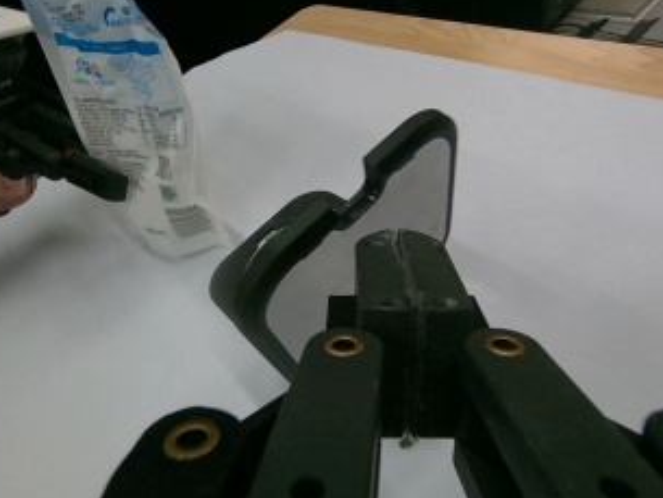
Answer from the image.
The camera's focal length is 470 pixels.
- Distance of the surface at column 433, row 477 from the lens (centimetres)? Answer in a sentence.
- The z-distance from the camera to the surface at column 433, row 477 is 20.6 centimetres.
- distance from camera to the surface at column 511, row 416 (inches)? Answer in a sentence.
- From where the picture was taken, the surface at column 511, row 416 is about 2.3 inches away.
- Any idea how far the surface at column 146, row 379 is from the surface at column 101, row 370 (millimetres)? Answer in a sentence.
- From the surface at column 146, row 379 to the surface at column 101, row 370 it is 41 millimetres.
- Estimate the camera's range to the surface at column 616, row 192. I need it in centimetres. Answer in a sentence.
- The surface at column 616, row 192 appears at a camera distance of 26.6 centimetres.
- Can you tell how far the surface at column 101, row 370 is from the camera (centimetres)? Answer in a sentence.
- From where the picture was taken, the surface at column 101, row 370 is about 31.8 centimetres away.
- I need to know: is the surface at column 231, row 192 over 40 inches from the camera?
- nope
